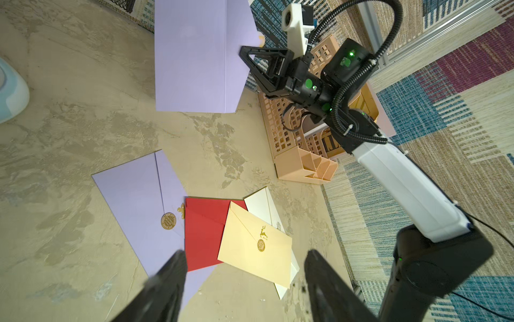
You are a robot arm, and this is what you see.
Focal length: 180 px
Query: Is the red envelope at pixel column 206, row 211 to the right of the tool center point of the end effector?
Result: Nope
Query: Quick check: if the gripper pushes 9cm straight ahead, do the fingertips go beyond the round gold seal at pixel column 168, row 220?
Result: Nope
Query: Which side of the gripper jaws is the round gold seal at pixel column 168, row 220 on in the image, right or left?
Result: Left
